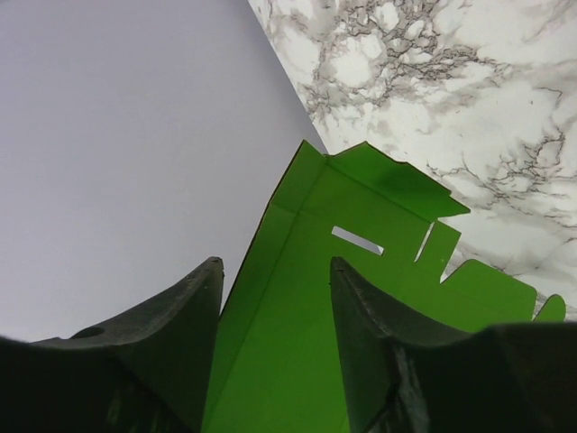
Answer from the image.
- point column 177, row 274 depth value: 58.6 cm
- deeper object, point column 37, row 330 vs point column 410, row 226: point column 37, row 330
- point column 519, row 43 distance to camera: 21.3 cm
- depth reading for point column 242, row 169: 60.4 cm
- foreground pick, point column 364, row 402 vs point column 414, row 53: point column 364, row 402
